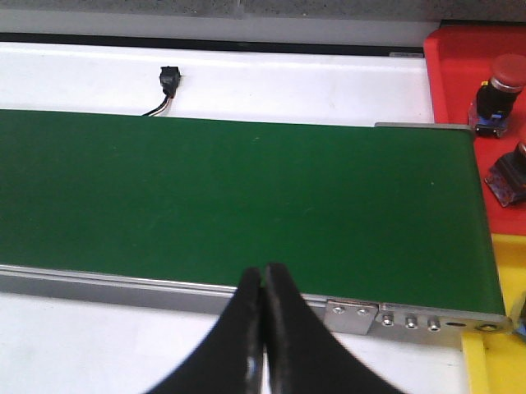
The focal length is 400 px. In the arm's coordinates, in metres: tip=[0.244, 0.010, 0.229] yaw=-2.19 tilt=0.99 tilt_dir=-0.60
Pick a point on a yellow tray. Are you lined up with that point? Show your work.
Yellow tray: pixel (496, 356)
Spot straight below the gripper: (279, 393)
Error right in the image ≈ 0.159 m
Error up in the image ≈ 0.031 m
Image right, in the arm's axes = (cos(yaw), sin(yaw)) = (cos(-2.19), sin(-2.19)) = (-0.580, -0.814)
Image up, in the arm's axes = (-sin(yaw), cos(yaw)) = (0.814, -0.580)
Move = error right × image right + error up × image up = 0.159 × (-0.580, -0.814) + 0.031 × (0.814, -0.580) = (-0.067, -0.147) m
Goal = tip + move = (0.244, 0.010) + (-0.067, -0.147) = (0.177, -0.137) m
Length of the move = √((-0.067)² + (-0.147)²) = 0.162 m
Lined up (within 0.02 m)? 0.162 ≥ 0.02, so no
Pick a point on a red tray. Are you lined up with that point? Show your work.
Red tray: pixel (461, 52)
Spot straight below the gripper: (279, 393)
Error right in the image ≈ 0.217 m
Error up in the image ≈ 0.349 m
Image right, in the arm's axes = (cos(yaw), sin(yaw)) = (cos(-2.19), sin(-2.19)) = (-0.580, -0.814)
Image up, in the arm's axes = (-sin(yaw), cos(yaw)) = (0.814, -0.580)
Move = error right × image right + error up × image up = 0.217 × (-0.580, -0.814) + 0.349 × (0.814, -0.580) = (0.158, -0.379) m
Goal = tip + move = (0.244, 0.010) + (0.158, -0.379) = (0.402, -0.369) m
Length of the move = √(0.158² + (-0.379)²) = 0.411 m
Lined up (within 0.02 m)? 0.411 ≥ 0.02, so no
